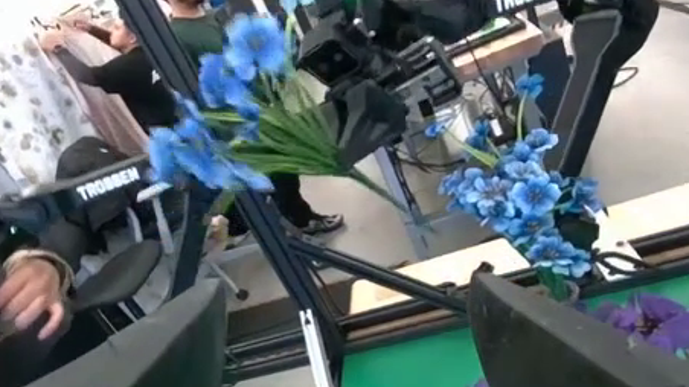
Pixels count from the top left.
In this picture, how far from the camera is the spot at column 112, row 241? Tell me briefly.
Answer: The spot at column 112, row 241 sits 261.6cm from the camera.
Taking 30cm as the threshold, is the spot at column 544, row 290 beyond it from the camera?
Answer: yes
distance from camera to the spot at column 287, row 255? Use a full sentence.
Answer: Along the camera's viewing axis, the spot at column 287, row 255 is 70.3cm out.
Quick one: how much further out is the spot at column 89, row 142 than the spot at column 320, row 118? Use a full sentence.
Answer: Measured from the camera, the spot at column 89, row 142 sits behind the spot at column 320, row 118 by 224.2cm.
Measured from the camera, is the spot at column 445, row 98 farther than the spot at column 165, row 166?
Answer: yes
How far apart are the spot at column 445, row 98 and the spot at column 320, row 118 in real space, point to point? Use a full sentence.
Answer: In the real scene, the spot at column 445, row 98 and the spot at column 320, row 118 are separated by 11.5cm, point to point.
